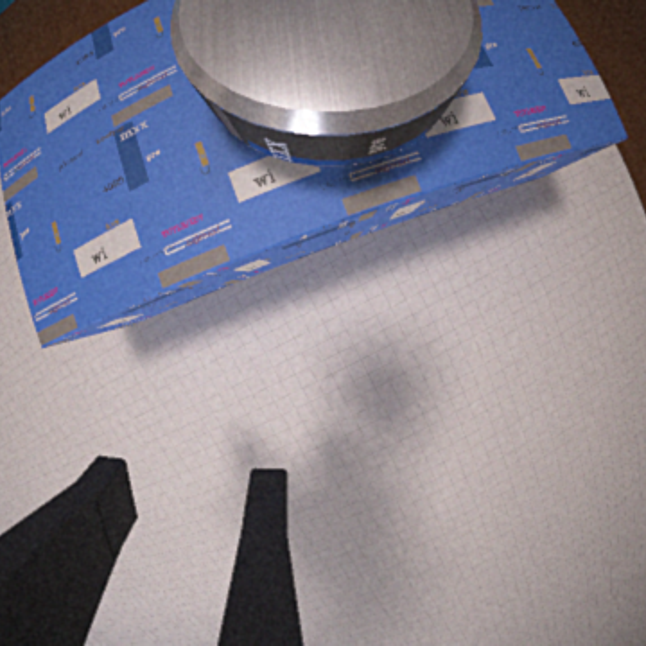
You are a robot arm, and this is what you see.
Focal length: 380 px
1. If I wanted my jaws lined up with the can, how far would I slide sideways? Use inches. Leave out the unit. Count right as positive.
1.4
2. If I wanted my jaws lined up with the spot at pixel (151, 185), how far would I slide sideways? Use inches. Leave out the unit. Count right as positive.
-0.8
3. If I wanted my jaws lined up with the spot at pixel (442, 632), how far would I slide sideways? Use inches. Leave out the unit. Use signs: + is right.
5.7
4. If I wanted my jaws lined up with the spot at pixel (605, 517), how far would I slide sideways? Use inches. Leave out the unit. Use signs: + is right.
10.2
